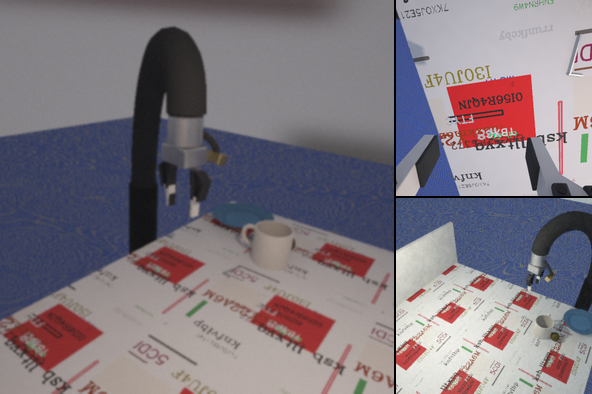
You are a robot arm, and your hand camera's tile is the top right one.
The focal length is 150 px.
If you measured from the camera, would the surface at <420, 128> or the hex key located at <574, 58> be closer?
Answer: The hex key located at <574, 58>.
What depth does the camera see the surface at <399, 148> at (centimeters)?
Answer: Approximately 128 centimeters.
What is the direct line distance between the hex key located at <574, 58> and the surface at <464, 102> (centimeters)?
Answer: Approximately 15 centimeters.
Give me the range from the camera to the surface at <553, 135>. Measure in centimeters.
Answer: Approximately 23 centimeters.
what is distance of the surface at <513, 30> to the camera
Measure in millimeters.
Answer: Approximately 183 millimeters.
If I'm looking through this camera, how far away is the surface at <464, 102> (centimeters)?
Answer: Approximately 22 centimeters.
